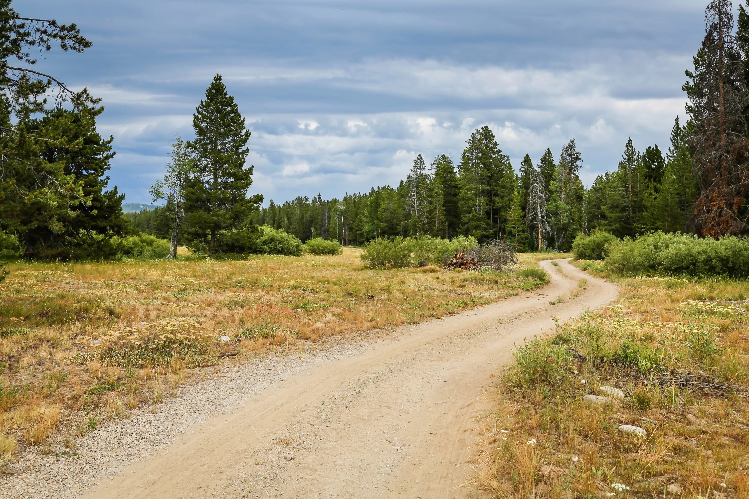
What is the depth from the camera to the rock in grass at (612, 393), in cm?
611.7
